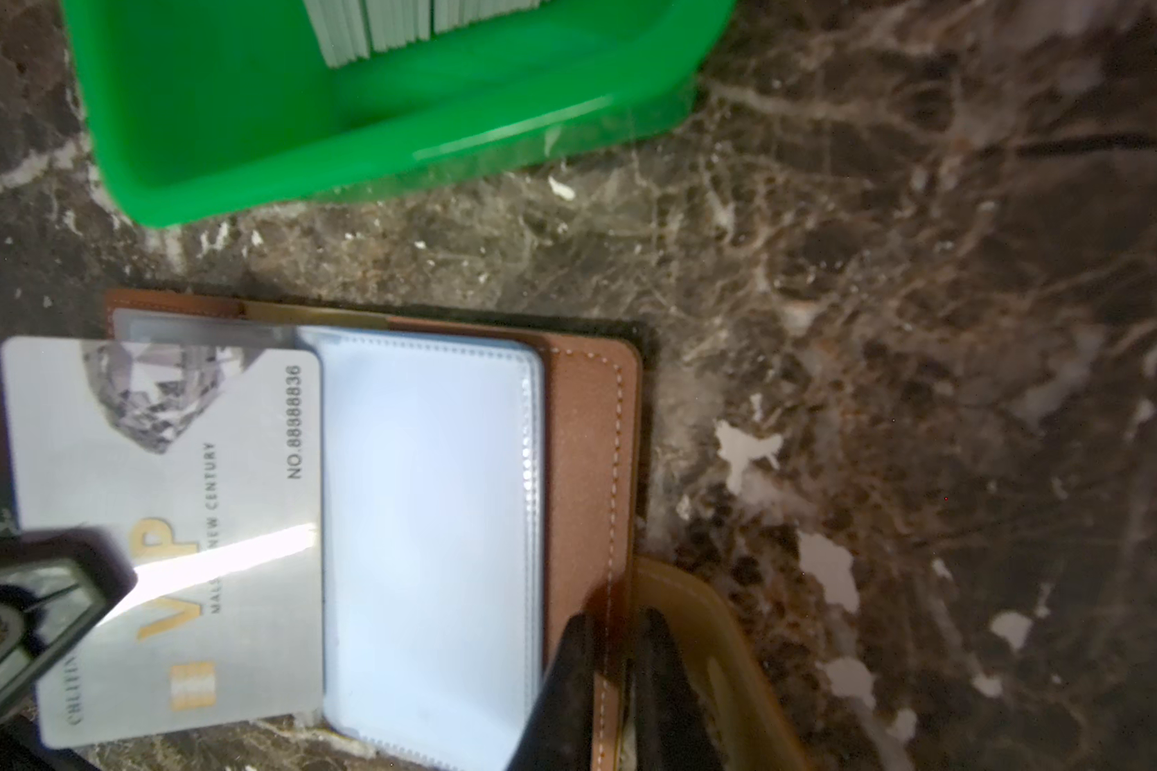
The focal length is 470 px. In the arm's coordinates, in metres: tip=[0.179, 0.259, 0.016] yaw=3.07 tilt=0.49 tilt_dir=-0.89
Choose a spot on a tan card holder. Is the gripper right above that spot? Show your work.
Tan card holder: pixel (589, 444)
Where the gripper would land: (609, 634)
Gap right in the image ≈ -0.004 m
Gap up in the image ≈ 0.037 m
Image right, in the arm's axes = (cos(yaw), sin(yaw)) = (cos(3.07), sin(3.07)) = (-0.997, 0.072)
Image up, in the arm's axes = (-sin(yaw), cos(yaw)) = (-0.072, -0.997)
Move = gap right × image right + gap up × image up = -0.004 × (-0.997, 0.072) + 0.037 × (-0.072, -0.997) = (0.001, -0.037) m
Target = tip + move = (0.179, 0.259) + (0.001, -0.037) = (0.180, 0.222) m
Distance to move = √(0.001² + (-0.037)²) = 0.037 m
Lined up (within 0.02 m)? 0.037 ≥ 0.02, so no
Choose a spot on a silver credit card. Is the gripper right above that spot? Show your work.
Silver credit card: pixel (167, 488)
Where the gripper would land: (609, 634)
Gap right in the image ≈ -0.094 m
Gap up in the image ≈ 0.025 m
Image right, in the arm's axes = (cos(yaw), sin(yaw)) = (cos(3.07), sin(3.07)) = (-0.997, 0.072)
Image up, in the arm's axes = (-sin(yaw), cos(yaw)) = (-0.072, -0.997)
Move = gap right × image right + gap up × image up = -0.094 × (-0.997, 0.072) + 0.025 × (-0.072, -0.997) = (0.092, -0.032) m
Target = tip + move = (0.179, 0.259) + (0.092, -0.032) = (0.271, 0.227) m
Distance to move = √(0.092² + (-0.032)²) = 0.097 m
Lined up (within 0.02 m)? 0.097 ≥ 0.02, so no
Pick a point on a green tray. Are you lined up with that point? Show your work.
Green tray: pixel (240, 120)
Where the gripper would land: (609, 634)
Gap right in the image ≈ -0.062 m
Gap up in the image ≈ 0.093 m
Image right, in the arm's axes = (cos(yaw), sin(yaw)) = (cos(3.07), sin(3.07)) = (-0.997, 0.072)
Image up, in the arm's axes = (-sin(yaw), cos(yaw)) = (-0.072, -0.997)
Move = gap right × image right + gap up × image up = -0.062 × (-0.997, 0.072) + 0.093 × (-0.072, -0.997) = (0.055, -0.097) m
Target = tip + move = (0.179, 0.259) + (0.055, -0.097) = (0.234, 0.162) m
Distance to move = √(0.055² + (-0.097)²) = 0.112 m
Lined up (within 0.02 m)? 0.112 ≥ 0.02, so no
